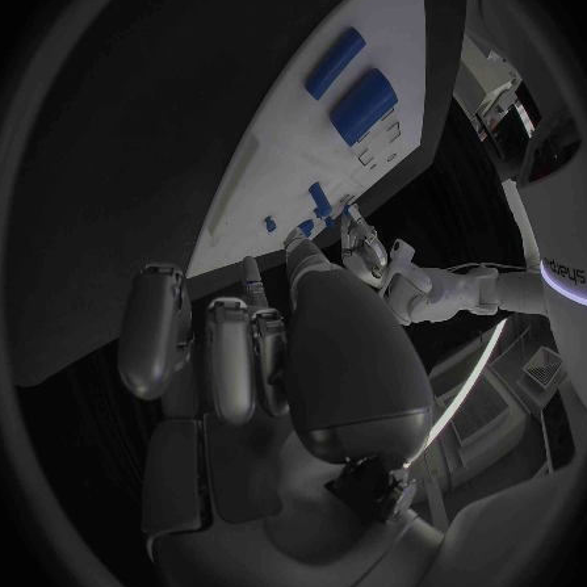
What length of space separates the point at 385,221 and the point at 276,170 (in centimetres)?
118.9

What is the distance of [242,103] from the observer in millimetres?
97

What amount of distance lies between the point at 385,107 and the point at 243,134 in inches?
5.08

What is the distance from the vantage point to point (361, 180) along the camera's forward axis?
1.025ft

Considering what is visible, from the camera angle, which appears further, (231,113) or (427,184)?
(427,184)

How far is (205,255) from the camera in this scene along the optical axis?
0.24 m

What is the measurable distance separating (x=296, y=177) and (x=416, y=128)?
263mm

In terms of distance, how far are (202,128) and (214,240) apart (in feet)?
0.46

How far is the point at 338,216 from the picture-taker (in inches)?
19.52

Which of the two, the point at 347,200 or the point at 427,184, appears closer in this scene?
the point at 347,200

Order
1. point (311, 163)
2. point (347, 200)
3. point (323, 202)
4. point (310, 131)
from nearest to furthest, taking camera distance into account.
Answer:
point (310, 131) < point (311, 163) < point (323, 202) < point (347, 200)

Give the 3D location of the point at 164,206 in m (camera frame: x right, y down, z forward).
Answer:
(-0.120, -0.064, 0.130)

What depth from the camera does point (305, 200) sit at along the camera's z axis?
0.24 meters

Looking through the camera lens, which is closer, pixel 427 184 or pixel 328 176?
pixel 328 176

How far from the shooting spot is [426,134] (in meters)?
0.27

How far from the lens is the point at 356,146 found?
0.18 metres

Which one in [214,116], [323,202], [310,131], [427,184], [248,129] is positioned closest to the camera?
[214,116]

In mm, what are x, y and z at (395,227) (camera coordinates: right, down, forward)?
(718, -366, 1078)

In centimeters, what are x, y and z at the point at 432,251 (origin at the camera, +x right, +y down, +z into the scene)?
(104.0, -24.6, 105.9)

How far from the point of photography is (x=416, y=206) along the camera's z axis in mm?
1053

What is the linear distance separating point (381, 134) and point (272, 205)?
0.534ft

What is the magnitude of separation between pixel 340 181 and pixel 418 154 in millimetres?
316

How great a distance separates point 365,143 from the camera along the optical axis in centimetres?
18.0
